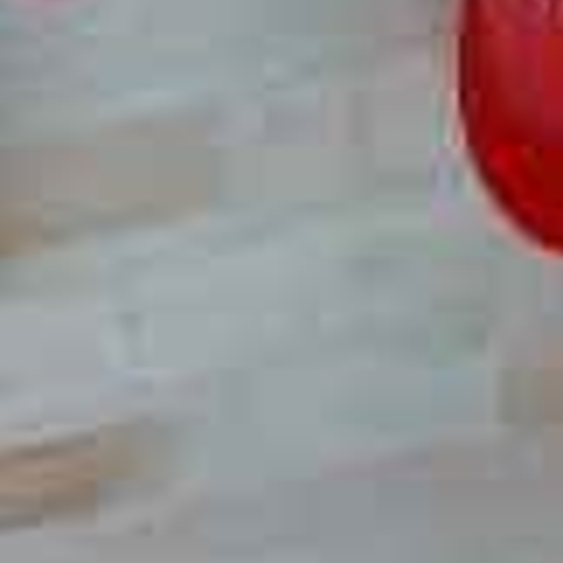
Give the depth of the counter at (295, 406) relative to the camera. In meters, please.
0.395 m
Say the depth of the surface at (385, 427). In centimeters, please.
39.8 cm
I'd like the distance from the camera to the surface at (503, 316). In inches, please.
14.9 in
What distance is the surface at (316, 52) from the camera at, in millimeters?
335 mm
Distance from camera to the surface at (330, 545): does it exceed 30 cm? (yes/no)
yes
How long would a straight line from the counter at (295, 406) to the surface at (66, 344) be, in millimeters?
104 mm
